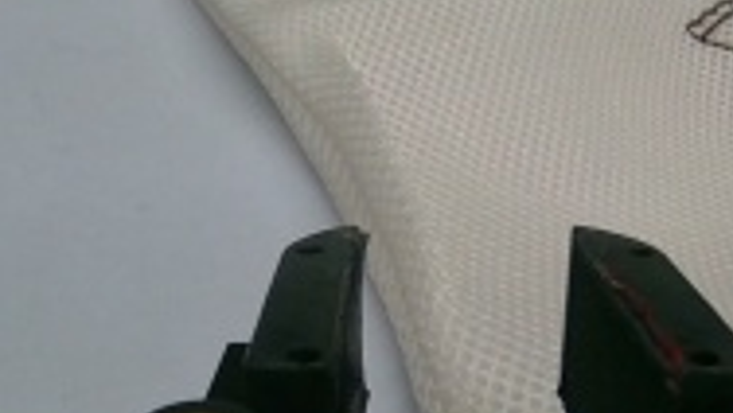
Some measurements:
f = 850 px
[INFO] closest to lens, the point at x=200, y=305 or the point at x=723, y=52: The point at x=200, y=305
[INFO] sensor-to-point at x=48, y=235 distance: 21.9 centimeters
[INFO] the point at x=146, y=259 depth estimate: 21.8 centimeters
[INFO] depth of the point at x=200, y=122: 25.9 centimeters
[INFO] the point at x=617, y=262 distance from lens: 9.4 centimeters
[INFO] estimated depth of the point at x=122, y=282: 21.2 centimeters
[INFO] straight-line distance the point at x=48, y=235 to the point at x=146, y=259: 2.6 centimeters
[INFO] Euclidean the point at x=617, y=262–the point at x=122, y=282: 14.8 centimeters
